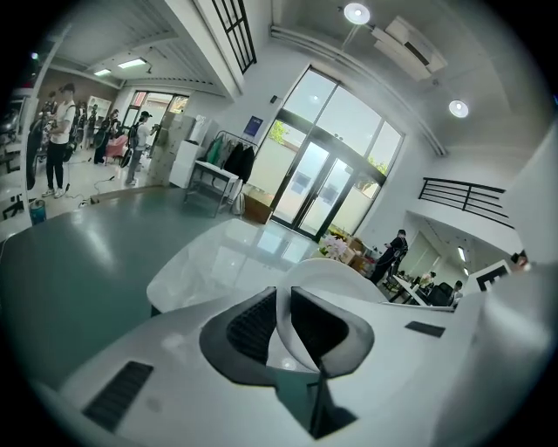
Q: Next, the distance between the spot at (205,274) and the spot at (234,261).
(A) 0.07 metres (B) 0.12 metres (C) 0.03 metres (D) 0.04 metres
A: B
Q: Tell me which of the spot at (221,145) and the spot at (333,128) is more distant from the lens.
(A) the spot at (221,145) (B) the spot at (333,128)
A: B
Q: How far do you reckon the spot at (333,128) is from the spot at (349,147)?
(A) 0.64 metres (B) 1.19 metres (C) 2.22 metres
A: A
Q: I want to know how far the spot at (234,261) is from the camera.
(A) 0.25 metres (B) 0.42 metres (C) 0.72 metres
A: B
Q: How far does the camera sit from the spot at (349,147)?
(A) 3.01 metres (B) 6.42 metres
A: A
